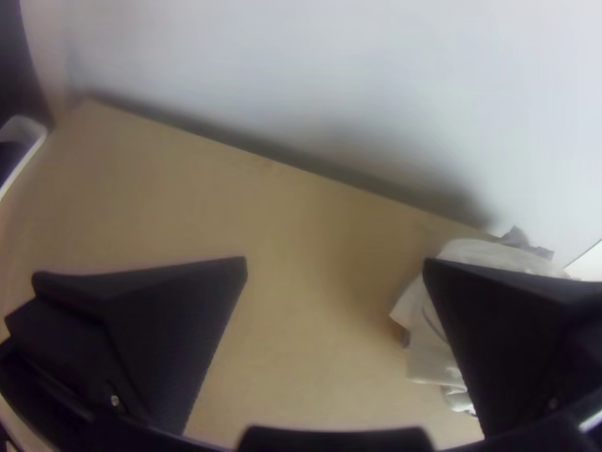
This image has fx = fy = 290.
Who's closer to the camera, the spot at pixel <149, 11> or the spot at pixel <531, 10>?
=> The spot at pixel <531, 10>
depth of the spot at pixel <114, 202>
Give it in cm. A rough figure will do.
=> 44 cm
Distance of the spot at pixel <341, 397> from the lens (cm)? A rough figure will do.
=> 32 cm
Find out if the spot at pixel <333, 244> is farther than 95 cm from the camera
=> No
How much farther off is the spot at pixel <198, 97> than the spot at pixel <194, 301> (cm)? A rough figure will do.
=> 54 cm
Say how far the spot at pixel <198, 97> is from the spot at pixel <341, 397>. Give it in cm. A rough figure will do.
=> 67 cm
